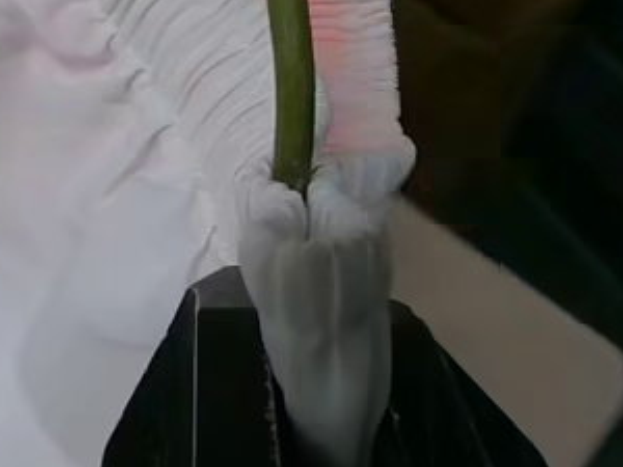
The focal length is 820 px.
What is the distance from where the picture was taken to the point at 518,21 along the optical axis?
34.26 inches

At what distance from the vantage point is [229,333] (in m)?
0.069

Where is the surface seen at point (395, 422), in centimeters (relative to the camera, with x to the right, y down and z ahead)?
(0.6, 1.5, 6.5)

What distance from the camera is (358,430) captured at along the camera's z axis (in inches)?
2.60

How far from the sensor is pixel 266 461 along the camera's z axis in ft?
0.200

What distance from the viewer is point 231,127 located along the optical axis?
9.7 cm

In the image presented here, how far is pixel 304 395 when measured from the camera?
0.067 m

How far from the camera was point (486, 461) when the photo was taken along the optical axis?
2.58 inches

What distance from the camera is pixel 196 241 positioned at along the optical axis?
4.33 inches

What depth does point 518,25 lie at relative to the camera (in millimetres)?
868
